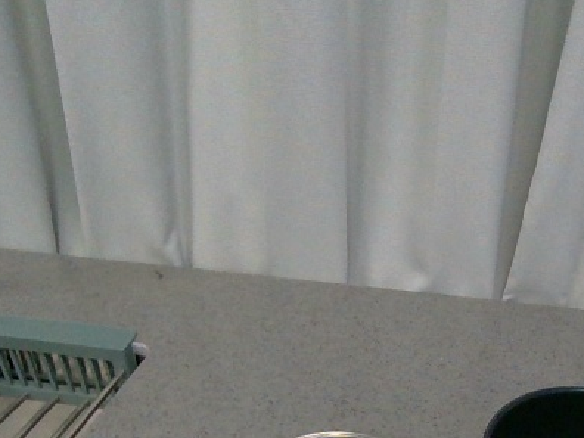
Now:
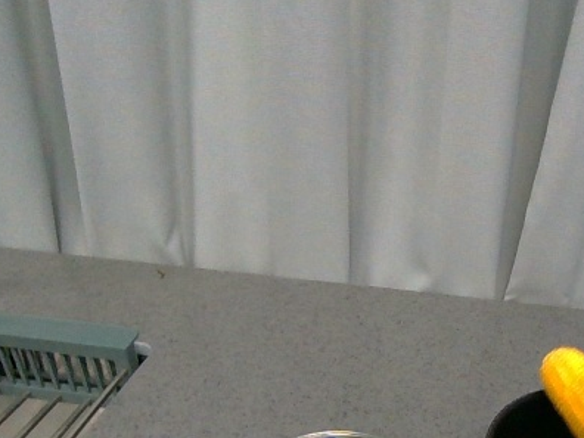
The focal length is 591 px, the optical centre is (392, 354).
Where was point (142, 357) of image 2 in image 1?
[140, 358]
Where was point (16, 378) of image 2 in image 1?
[14, 379]
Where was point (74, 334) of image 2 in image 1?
[72, 335]
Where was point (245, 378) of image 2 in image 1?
[243, 379]
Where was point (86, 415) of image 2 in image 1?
[84, 416]
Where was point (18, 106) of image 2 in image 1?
[16, 108]
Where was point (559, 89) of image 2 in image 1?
[557, 89]
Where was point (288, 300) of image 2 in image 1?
[286, 300]
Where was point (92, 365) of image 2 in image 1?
[90, 365]
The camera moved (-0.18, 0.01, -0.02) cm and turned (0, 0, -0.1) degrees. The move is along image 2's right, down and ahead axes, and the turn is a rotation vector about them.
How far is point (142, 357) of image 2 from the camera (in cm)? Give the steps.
In image 1: (140, 358)
Lens distortion: small
Corrected for the turn = (140, 358) rotated by (0, 0, 0.1) degrees = (140, 358)
Disparity in x = 140 - 142 = -2 px, too small to triangulate
Depth by eye ≈ 61.8 cm
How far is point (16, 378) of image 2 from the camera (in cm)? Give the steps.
In image 1: (14, 379)
Lens distortion: small
Corrected for the turn = (14, 379) rotated by (0, 0, 0.1) degrees = (14, 378)
Disparity in x = 14 - 16 = -2 px, too small to triangulate
Depth by eye ≈ 64.7 cm
